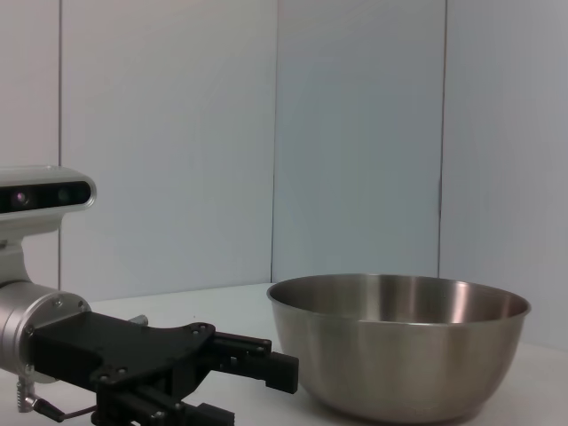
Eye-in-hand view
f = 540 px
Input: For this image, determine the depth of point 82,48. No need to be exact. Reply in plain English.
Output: Roughly 82 centimeters from the viewpoint.
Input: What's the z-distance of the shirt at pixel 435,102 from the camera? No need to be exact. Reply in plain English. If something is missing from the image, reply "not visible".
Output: not visible
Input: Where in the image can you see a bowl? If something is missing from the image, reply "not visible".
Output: 399,347
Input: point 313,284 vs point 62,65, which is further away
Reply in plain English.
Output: My answer is point 62,65.
